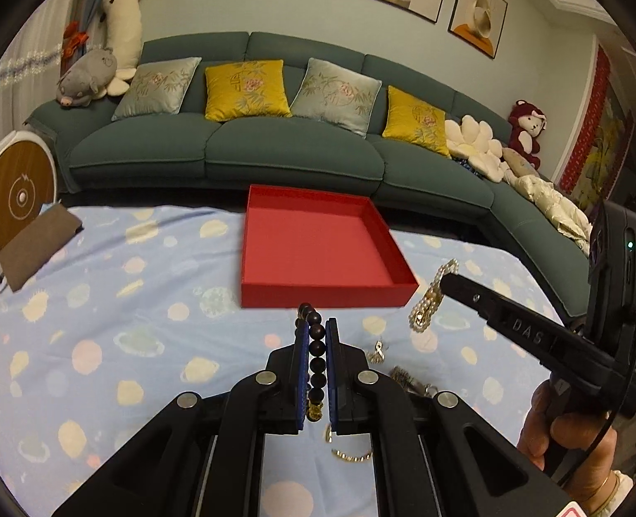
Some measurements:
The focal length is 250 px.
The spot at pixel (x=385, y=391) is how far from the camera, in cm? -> Around 6.9 centimetres
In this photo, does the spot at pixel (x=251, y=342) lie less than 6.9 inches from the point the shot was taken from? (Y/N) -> N
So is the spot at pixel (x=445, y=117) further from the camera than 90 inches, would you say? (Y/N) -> N
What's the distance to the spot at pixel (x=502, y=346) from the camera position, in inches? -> Around 13.5 inches
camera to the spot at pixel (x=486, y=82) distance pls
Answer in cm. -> Around 133.5 centimetres
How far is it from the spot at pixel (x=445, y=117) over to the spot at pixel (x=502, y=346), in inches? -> Around 63.3 inches
